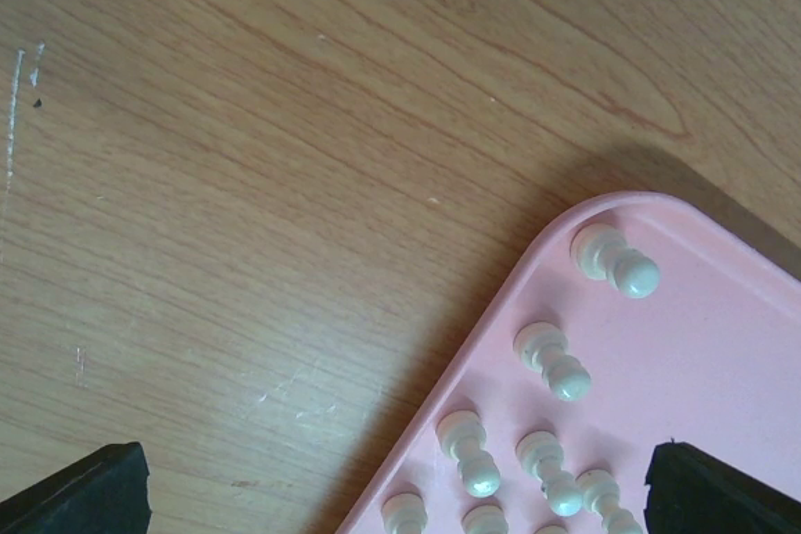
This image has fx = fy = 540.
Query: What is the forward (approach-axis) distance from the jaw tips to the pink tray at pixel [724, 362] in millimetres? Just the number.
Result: 90
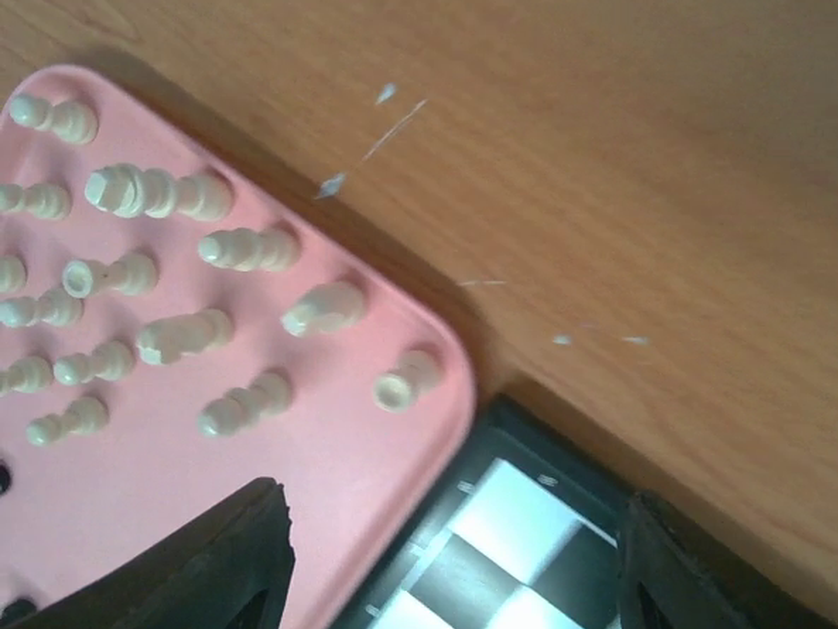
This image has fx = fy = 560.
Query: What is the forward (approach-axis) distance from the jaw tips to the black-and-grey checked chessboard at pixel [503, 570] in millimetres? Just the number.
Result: 63
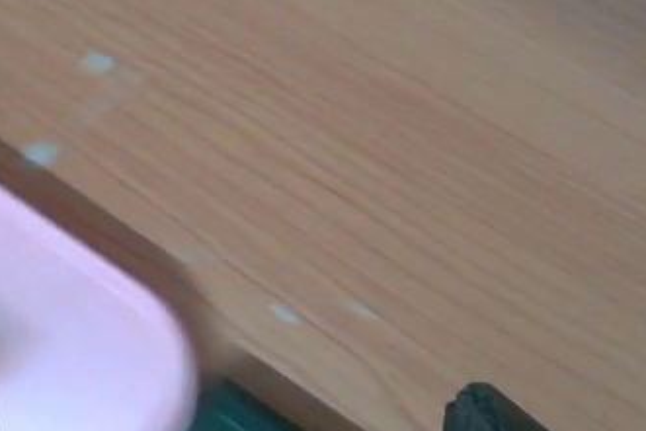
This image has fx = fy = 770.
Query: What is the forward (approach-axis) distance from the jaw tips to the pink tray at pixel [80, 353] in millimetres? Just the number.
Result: 130
